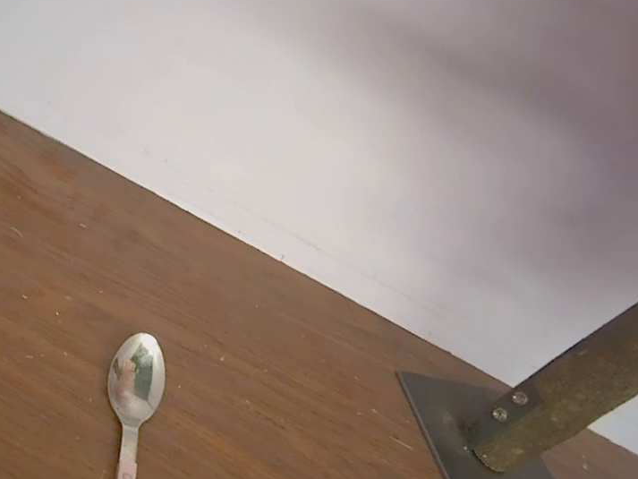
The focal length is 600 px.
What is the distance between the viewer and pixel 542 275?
0.71 meters

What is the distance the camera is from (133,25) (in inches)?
21.83

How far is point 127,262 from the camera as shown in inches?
20.68

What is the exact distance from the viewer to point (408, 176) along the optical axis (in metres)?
0.65

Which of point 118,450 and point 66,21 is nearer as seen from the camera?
point 118,450

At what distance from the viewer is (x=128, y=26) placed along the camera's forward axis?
21.85 inches

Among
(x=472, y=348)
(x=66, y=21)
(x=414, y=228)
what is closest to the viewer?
(x=66, y=21)

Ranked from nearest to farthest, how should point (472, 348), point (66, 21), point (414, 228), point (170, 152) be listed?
point (66, 21) < point (170, 152) < point (414, 228) < point (472, 348)

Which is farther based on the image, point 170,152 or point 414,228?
point 414,228

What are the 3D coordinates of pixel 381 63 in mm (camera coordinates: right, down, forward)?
(44, -144, 596)

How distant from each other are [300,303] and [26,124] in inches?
13.41

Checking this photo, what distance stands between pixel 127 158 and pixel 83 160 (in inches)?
1.82

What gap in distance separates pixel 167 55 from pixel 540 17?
31.0cm

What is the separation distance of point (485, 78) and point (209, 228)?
0.917 feet

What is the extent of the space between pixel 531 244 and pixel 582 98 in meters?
0.14

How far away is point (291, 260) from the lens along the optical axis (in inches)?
26.81

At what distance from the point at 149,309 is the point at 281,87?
0.23m

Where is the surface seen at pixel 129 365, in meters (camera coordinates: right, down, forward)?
(-0.134, 0.085, 0.407)

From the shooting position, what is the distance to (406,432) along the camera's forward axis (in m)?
0.61

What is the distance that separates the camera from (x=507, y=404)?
0.61 metres

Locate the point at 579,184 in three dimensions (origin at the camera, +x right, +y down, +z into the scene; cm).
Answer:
(22.1, -4.2, 66.7)

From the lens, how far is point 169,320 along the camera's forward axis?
509 mm

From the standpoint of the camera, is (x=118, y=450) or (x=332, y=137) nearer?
(x=118, y=450)
